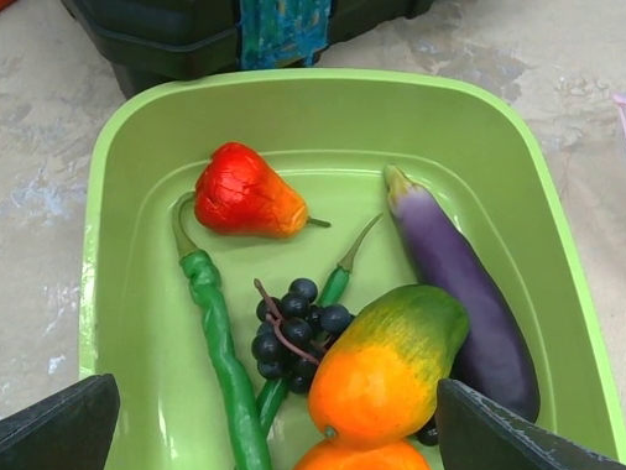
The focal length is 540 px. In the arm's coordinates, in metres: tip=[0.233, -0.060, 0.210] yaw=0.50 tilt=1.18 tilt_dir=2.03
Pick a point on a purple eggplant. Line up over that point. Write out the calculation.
Purple eggplant: pixel (493, 367)
Where the gripper would land: (254, 438)
Offset right in the picture ~ 0.143 m
Offset up in the picture ~ 0.044 m
Picture right, in the arm's axes = (cos(yaw), sin(yaw)) = (cos(0.50), sin(0.50)) = (0.878, 0.479)
Picture up, in the arm's axes = (-sin(yaw), cos(yaw)) = (-0.479, 0.878)
Move = offset right * picture right + offset up * picture up = 0.143 * (0.878, 0.479) + 0.044 * (-0.479, 0.878) = (0.104, 0.107) m
Goal = tip + move = (0.233, -0.060) + (0.104, 0.107) = (0.337, 0.047) m
Distance to move = sqrt(0.104**2 + 0.107**2) = 0.149 m
Lined up to begin with (within 0.02 m)? 0.149 >= 0.02, so no
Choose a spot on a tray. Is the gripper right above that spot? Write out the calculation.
Tray: pixel (335, 123)
Where the gripper would land: (254, 438)
Offset right in the picture ~ 0.047 m
Offset up in the picture ~ 0.210 m
Picture right, in the arm's axes = (cos(yaw), sin(yaw)) = (cos(0.50), sin(0.50)) = (0.878, 0.479)
Picture up, in the arm's axes = (-sin(yaw), cos(yaw)) = (-0.479, 0.878)
Move = offset right * picture right + offset up * picture up = 0.047 * (0.878, 0.479) + 0.210 * (-0.479, 0.878) = (-0.059, 0.207) m
Goal = tip + move = (0.233, -0.060) + (-0.059, 0.207) = (0.174, 0.147) m
Distance to move = sqrt((-0.059)**2 + 0.207**2) = 0.215 m
Lined up (within 0.02 m)? 0.215 >= 0.02, so no
